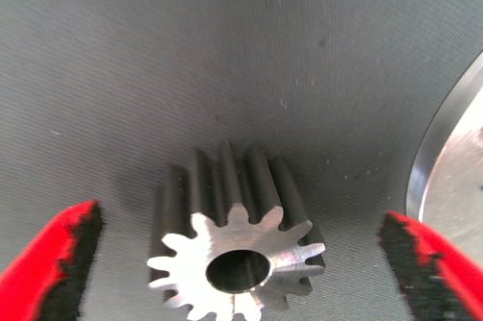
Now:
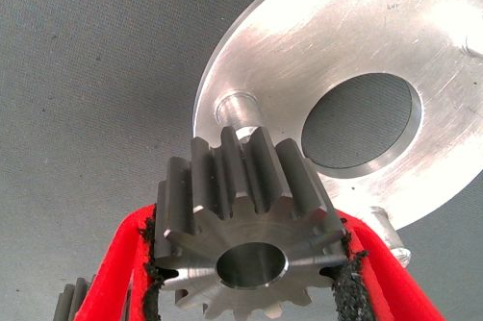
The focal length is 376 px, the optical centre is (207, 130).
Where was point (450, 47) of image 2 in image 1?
out of view
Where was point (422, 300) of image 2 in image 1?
on the gripper
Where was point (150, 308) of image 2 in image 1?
on the gripper
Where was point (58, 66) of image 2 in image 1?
[258, 51]
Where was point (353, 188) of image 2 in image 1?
out of view
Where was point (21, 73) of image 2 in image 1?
[200, 59]
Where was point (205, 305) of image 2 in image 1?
on the gripper
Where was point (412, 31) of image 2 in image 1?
out of view
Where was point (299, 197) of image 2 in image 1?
on the gripper
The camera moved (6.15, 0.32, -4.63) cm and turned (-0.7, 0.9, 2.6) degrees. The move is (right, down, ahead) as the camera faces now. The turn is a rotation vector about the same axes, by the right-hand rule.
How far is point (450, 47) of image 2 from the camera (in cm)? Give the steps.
Match in image 1: out of view, so can't triangulate
Depth: about 13.5 cm
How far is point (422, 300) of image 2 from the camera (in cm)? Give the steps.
Match in image 1: it moves with the camera, so can't triangulate
Depth: about 6.4 cm
